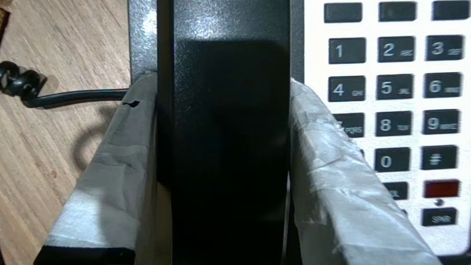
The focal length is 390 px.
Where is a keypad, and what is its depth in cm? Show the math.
Pixel: (396, 84)
Edge pixels: (377, 86), (412, 86)
Span in the image = 412 − 377 = 35 px
Real span ≈ 1.6 cm
Distance = focal length × real span ÷ span in the image = 390 × 1.6 ÷ 35 = 17.8 cm
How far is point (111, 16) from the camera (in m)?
0.193
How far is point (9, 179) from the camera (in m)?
0.195
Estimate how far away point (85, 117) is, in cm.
19.7
